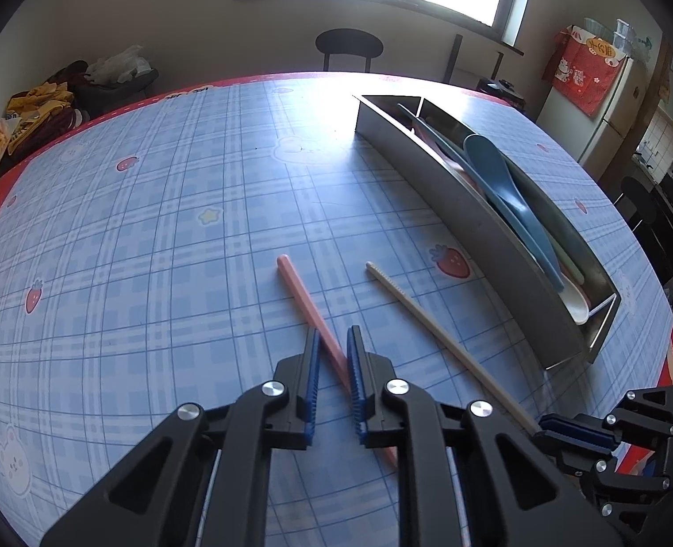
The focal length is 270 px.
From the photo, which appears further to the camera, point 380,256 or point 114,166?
point 114,166

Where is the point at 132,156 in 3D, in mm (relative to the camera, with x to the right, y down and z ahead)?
(-213, -123, 206)

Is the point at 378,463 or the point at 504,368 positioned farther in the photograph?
the point at 504,368

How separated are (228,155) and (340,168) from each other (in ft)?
0.329

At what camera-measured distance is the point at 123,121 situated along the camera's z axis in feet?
0.841

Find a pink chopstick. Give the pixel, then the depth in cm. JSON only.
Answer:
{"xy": [299, 291], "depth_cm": 14.1}

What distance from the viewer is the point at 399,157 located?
207 millimetres

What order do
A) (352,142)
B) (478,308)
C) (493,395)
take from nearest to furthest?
(493,395) → (478,308) → (352,142)

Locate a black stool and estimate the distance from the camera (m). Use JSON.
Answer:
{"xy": [350, 46], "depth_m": 0.730}

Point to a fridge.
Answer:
(606, 114)

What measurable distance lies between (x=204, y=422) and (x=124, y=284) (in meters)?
0.123

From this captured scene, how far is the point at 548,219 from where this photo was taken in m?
0.171

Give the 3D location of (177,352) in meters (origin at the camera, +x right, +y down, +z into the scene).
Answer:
(-0.081, 0.041, 0.118)

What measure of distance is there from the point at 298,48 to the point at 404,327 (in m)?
1.156

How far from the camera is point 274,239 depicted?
16.4 centimetres

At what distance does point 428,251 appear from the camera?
0.567ft

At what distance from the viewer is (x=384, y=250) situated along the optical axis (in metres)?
0.169

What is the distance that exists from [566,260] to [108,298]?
32.9 cm

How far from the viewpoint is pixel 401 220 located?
0.186 m

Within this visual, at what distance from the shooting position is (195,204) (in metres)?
0.174
